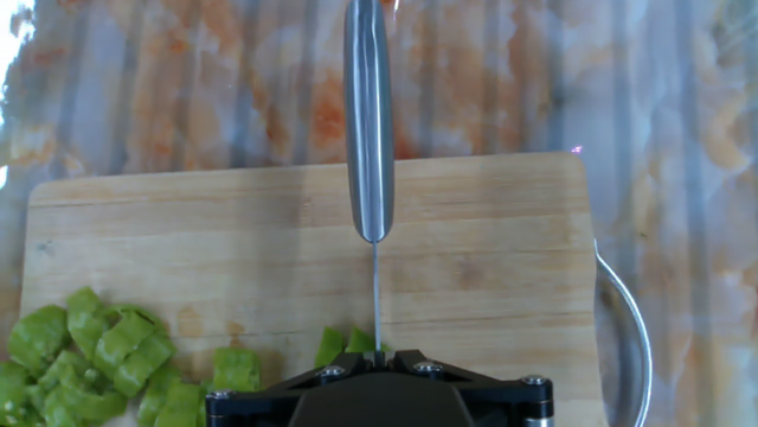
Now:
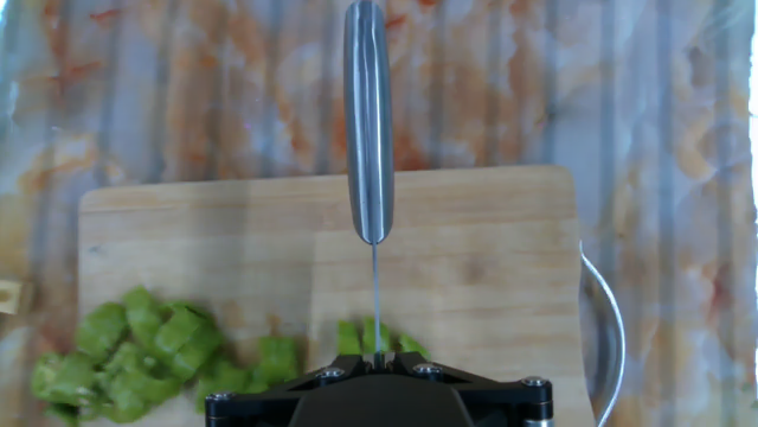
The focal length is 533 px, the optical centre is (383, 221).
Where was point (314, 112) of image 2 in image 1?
[292, 98]
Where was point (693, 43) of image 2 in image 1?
[715, 19]
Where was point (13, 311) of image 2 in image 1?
out of view
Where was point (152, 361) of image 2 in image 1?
[94, 373]
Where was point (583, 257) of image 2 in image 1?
[598, 258]
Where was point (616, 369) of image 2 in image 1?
[642, 393]
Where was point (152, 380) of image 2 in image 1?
[89, 395]
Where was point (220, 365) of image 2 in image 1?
[170, 380]
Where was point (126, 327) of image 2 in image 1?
[66, 334]
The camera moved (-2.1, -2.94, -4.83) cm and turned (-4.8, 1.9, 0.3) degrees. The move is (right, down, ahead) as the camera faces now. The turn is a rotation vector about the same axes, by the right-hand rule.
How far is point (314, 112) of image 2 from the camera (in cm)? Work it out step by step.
In image 1: (292, 98)
Lens distortion: small
With the camera's turn undone = (292, 98) rotated by (4.8, -1.9, -0.3) degrees = (271, 50)
Disparity in y = 50 − 112 = -62 px
Pixels from centre = 50 − 221 = -171 px
Depth = (focal length × move down − pixels from centre × move ahead) ÷ disparity = (533 × (-2.94) − (-171) × (-4.83)) ÷ (-62) = (-1567.02 − 825.93) ÷ (-62) = -2392.95 ÷ (-62) = 38.6 cm
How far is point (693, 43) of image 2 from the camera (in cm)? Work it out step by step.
In image 1: (715, 19)
Lens distortion: small
With the camera's turn undone = (715, 19) rotated by (4.8, -1.9, -0.3) degrees = (701, -31)
Disparity in y = -31 − 43 = -74 px
Pixels from centre = -31 − 221 = -252 px
Depth = (focal length × move down − pixels from centre × move ahead) ÷ disparity = (533 × (-2.94) − (-252) × (-4.83)) ÷ (-74) = (-1567.02 − 1217.16) ÷ (-74) = -2784.18 ÷ (-74) = 37.6 cm
